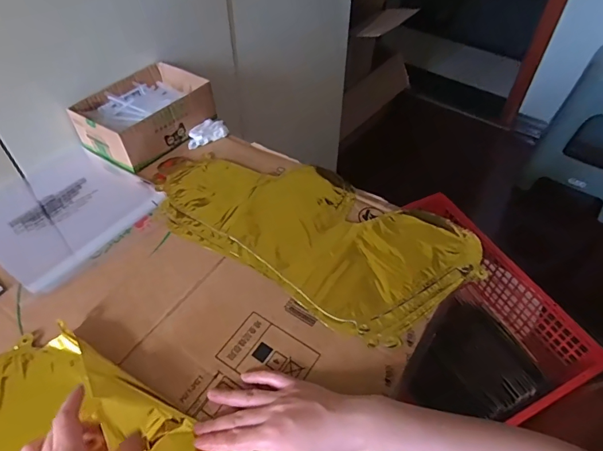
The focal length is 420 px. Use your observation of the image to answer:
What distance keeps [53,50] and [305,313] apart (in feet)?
1.804

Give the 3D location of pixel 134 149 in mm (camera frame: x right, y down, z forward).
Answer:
(-243, -111, 618)

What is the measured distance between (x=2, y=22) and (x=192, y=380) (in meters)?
0.562

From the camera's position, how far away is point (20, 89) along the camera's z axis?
0.626m

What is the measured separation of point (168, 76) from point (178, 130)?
0.132 metres

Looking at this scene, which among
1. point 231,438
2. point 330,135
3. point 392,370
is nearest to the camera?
point 231,438

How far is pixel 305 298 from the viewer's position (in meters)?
0.489

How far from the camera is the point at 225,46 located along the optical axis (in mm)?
851

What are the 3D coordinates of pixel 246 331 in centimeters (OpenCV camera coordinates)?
(-6.0, 11.6, 46.4)

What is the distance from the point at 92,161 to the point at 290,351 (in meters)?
0.471

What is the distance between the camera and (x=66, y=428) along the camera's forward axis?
33.3 cm

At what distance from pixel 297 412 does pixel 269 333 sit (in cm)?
10.9

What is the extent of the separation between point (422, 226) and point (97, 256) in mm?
423

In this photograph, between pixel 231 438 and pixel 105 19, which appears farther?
pixel 105 19

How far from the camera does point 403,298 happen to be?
49.2 centimetres

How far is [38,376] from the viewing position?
1.398 ft

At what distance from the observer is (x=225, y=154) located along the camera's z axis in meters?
0.678

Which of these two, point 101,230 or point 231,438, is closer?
point 231,438

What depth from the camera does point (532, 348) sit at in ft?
2.880

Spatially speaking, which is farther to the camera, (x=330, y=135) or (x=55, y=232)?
(x=330, y=135)

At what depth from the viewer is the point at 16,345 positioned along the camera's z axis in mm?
448

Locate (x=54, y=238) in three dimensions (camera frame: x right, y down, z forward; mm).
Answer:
(-321, 17, 551)

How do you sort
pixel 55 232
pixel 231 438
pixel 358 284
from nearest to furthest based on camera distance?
pixel 231 438 → pixel 358 284 → pixel 55 232
